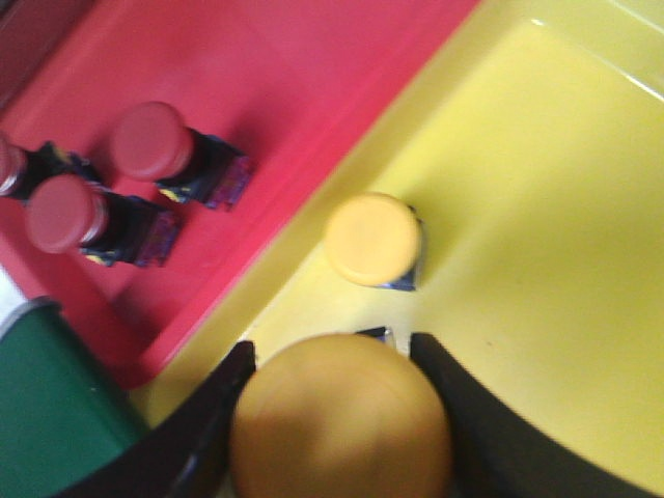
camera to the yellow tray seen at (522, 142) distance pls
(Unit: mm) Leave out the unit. 259
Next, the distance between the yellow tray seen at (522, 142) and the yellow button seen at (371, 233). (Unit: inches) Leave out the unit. 4.4
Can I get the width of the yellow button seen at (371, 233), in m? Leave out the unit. 0.037
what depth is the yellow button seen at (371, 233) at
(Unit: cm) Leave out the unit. 19.7
